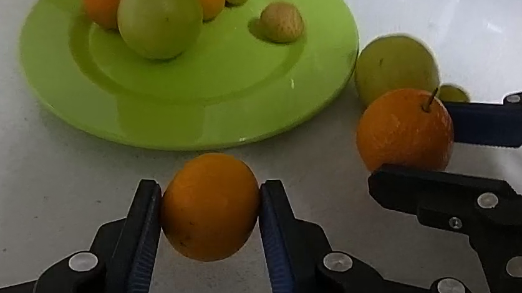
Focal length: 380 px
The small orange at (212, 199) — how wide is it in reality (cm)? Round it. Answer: 3
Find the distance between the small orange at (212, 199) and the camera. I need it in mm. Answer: 107
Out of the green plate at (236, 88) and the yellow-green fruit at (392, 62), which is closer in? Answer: yellow-green fruit
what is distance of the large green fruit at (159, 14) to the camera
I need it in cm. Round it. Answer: 20
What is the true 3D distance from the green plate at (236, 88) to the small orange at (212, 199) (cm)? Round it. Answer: 11
